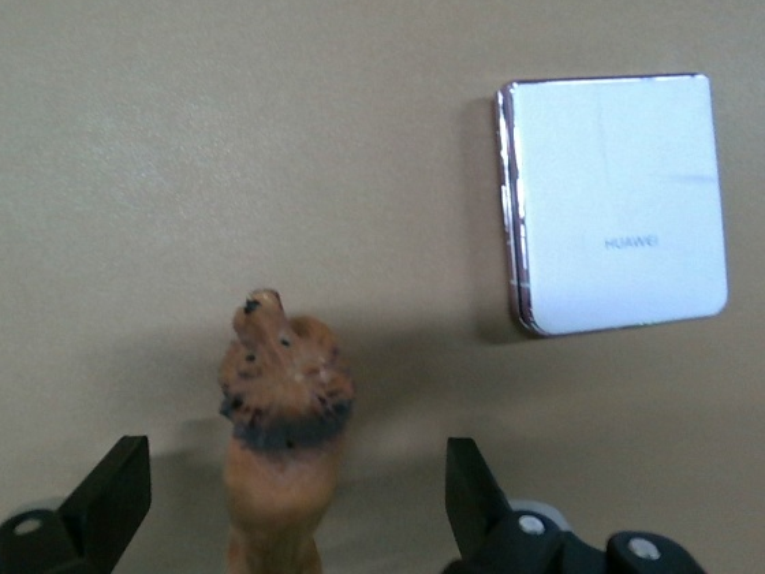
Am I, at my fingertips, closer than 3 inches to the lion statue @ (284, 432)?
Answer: yes
